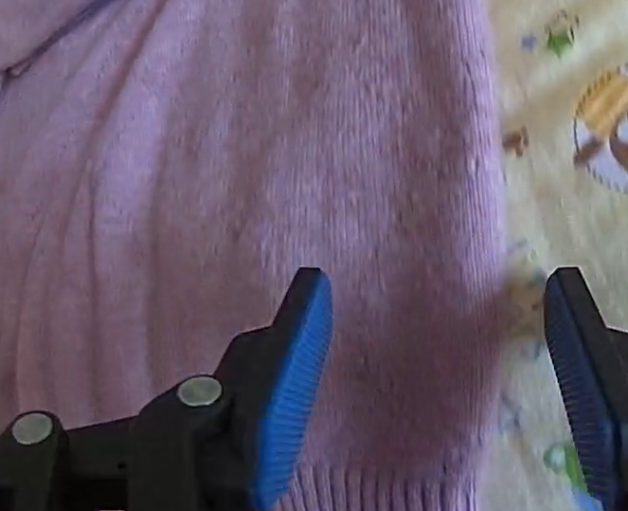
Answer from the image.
Determine the distance from point (449, 29) to point (545, 374). I need it in centimeters. No need to be exact. 10
Is point (186, 85) more in the foreground than point (545, 374)? True or false? False
Figure out the depth difference between point (88, 231) and the closer point (449, 29)
I need it in centimeters. No need to be exact. 13
Please give distance of point (520, 386) from point (224, 209). I need it in centimeters. No need to be exact. 12
How far into the scene is point (224, 209), counting from the camera, in centimeters? No need to be exact. 20
Checking: how far is point (520, 386) from my camera right now, in centimeters? No need to be exact. 13
Judging from the image, how far is point (186, 85) from point (88, 231), in centimeters? No need to be exact. 9
Quick one: depth of point (25, 292), in centimeters? No need to be exact. 34
